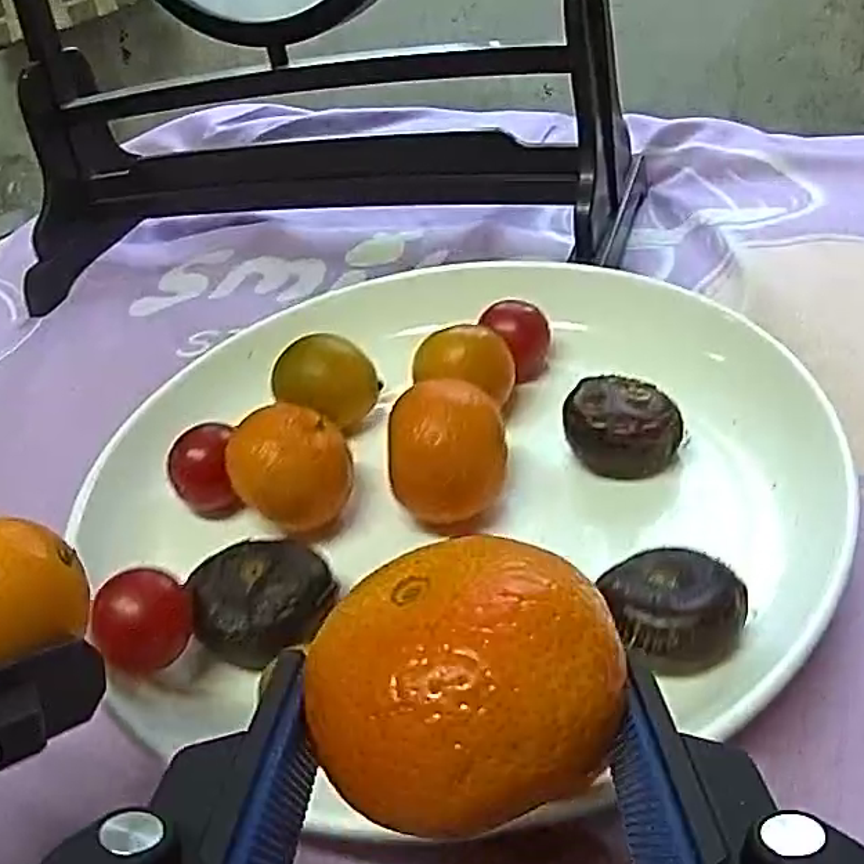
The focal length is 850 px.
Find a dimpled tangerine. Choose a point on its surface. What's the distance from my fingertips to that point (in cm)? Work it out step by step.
Where the fingertips would meet: at (471, 693), depth ≈ 12.9 cm
Dimpled tangerine: at (469, 686), depth ≈ 9.7 cm
Ahead = object depth − fingertip depth = 9.7 − 12.9 = -3.2 cm
Right of the fingertips ≈ -0.1 cm
Down from the fingertips ≈ -1.0 cm
Straight-line distance = √(ahead² + right² + down²) = √((-3.2)² + (-0.1)² + (-1.0)²) = 3.4 cm
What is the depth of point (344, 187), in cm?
45.4
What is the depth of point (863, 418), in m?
0.29
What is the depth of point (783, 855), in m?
0.07
